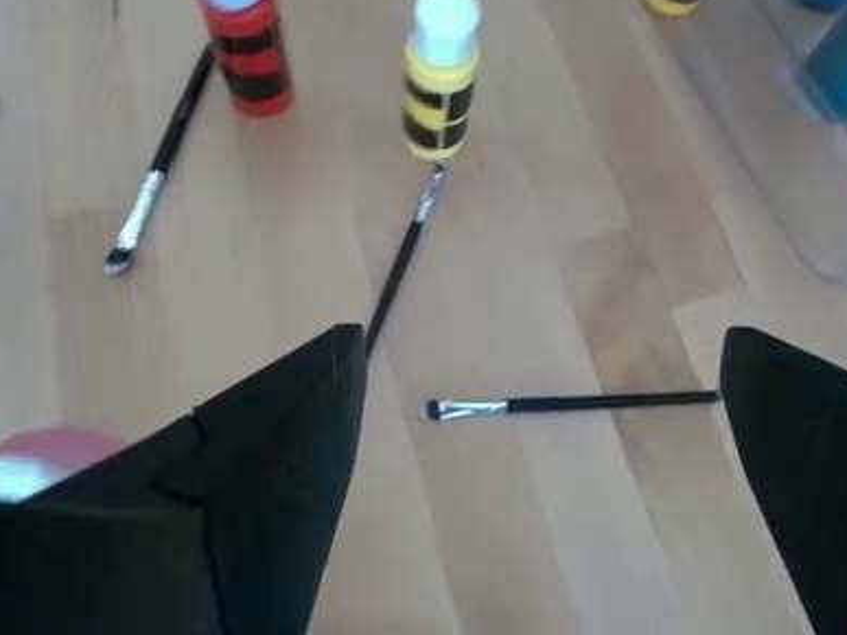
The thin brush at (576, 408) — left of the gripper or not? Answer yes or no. no
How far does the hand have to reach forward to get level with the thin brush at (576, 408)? 7.3 inches
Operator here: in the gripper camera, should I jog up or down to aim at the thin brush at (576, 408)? down
